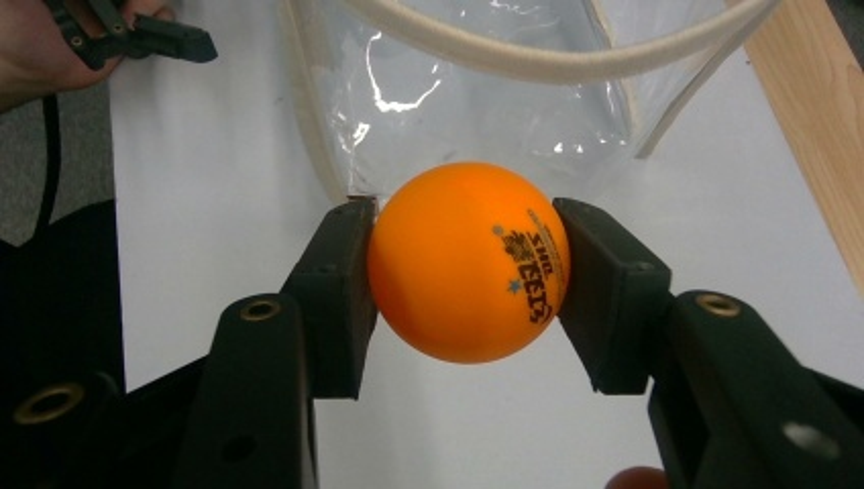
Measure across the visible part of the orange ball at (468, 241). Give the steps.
Real size ≈ 4.3 cm
Edges: (468, 164), (468, 363)
Apparent size = 363 − 164 = 199 px
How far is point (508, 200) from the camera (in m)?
0.090
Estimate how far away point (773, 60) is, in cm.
35.7
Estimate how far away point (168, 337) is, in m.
0.301
